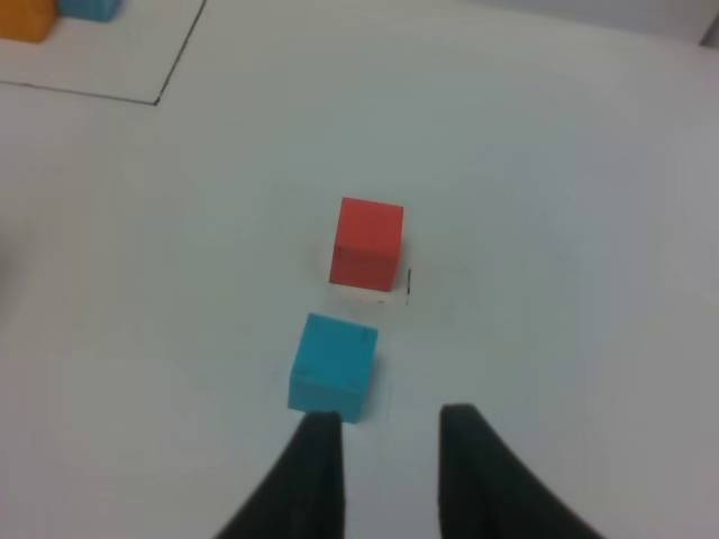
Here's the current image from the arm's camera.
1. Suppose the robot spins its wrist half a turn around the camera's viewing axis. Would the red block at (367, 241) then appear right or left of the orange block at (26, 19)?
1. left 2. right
1. left
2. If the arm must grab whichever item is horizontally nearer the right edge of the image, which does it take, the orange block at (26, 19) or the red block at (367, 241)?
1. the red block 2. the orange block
1. the red block
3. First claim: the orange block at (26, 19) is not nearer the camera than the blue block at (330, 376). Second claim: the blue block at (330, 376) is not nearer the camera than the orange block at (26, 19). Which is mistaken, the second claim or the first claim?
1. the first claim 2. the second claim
2. the second claim
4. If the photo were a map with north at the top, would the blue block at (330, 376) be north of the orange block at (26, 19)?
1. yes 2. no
2. no
